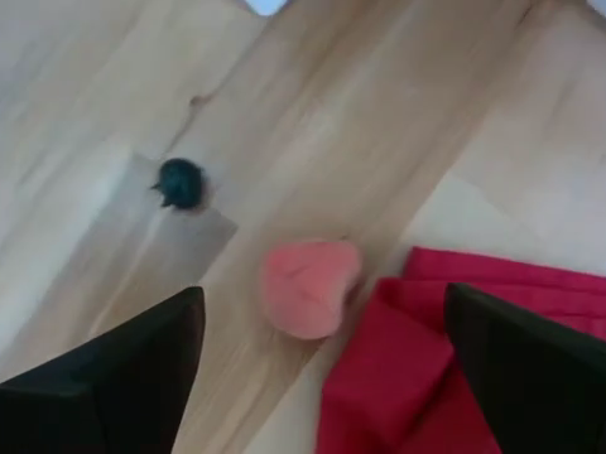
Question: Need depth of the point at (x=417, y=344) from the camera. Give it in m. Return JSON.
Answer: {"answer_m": 0.114}

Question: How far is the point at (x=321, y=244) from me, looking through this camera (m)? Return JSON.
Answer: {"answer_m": 0.118}

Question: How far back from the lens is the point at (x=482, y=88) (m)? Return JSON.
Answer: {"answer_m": 0.144}

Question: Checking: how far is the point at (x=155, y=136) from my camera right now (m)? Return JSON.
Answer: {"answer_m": 0.129}

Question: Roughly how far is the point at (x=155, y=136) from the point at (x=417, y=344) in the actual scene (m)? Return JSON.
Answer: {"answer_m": 0.101}

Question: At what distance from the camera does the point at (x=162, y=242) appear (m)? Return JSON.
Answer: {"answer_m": 0.128}

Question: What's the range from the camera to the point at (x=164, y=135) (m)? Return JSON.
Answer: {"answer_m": 0.129}

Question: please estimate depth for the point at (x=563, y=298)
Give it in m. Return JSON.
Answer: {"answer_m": 0.138}

